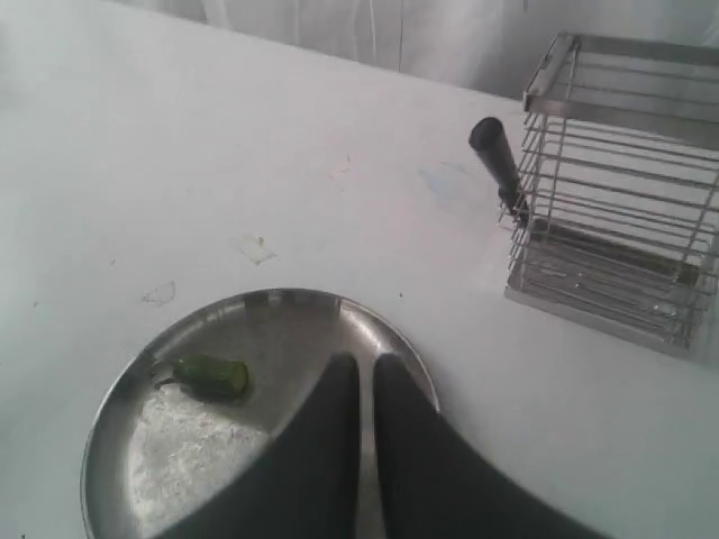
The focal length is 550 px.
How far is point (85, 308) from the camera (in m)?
0.533
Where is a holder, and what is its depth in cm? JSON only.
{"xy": [629, 190], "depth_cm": 62.7}
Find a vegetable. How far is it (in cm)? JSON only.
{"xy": [210, 377], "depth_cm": 45.0}
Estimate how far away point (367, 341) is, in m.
0.484
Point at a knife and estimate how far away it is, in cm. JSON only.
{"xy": [499, 163], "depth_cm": 38.4}
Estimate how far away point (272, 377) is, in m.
0.466
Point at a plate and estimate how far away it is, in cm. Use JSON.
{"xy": [125, 418], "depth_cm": 43.2}
